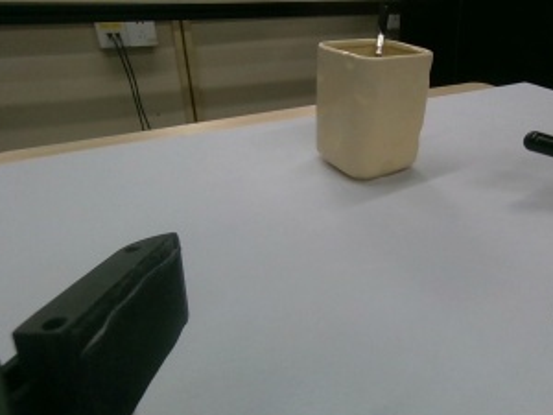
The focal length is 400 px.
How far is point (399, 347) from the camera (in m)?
0.210
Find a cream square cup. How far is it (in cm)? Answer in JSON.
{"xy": [371, 106], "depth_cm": 32.3}
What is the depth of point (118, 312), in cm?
6.6
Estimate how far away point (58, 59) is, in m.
1.182
